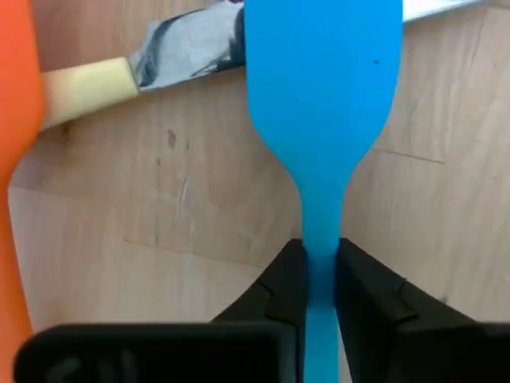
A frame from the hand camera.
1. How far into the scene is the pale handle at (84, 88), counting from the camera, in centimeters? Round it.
Maybe 9 centimeters.
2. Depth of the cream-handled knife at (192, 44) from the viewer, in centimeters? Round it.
It's roughly 9 centimeters from the lens.
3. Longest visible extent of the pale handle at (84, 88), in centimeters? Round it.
2 centimeters.
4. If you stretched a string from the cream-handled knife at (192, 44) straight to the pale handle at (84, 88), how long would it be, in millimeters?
Best guess: 30 millimeters.
